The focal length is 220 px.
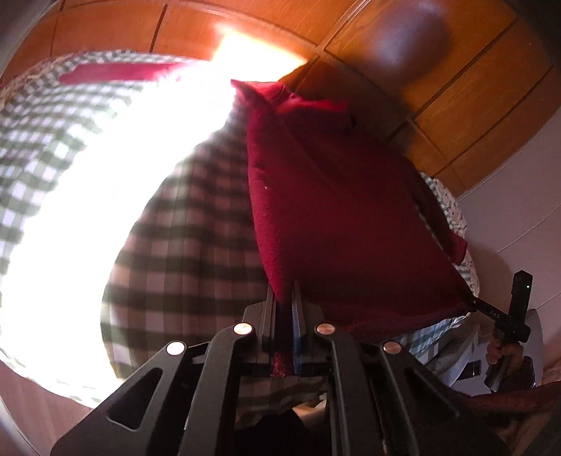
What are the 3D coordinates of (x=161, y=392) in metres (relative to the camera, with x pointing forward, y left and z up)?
(0.048, 0.037, -0.049)

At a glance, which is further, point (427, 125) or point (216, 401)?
point (427, 125)

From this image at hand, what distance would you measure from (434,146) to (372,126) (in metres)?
0.27

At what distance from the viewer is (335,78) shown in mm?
420

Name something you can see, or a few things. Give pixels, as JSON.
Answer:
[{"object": "red garment", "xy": [344, 218]}, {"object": "checked cloth", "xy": [182, 246]}]

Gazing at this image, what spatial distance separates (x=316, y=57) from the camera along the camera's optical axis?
0.37 metres

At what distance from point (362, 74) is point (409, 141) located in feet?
0.97

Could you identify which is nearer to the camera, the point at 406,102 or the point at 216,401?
the point at 216,401

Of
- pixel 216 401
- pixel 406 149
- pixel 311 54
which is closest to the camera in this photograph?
pixel 216 401

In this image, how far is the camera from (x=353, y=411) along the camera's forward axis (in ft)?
0.14

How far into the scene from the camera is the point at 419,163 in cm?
65.5

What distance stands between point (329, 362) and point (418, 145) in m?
0.77

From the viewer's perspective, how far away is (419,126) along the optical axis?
1.673 ft

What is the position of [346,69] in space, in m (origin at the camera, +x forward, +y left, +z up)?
(0.392, -0.162, 0.410)

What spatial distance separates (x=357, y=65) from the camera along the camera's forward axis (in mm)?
375

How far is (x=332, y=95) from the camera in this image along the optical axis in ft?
1.52

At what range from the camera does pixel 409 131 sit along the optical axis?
1.752ft

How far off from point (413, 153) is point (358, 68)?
378 millimetres
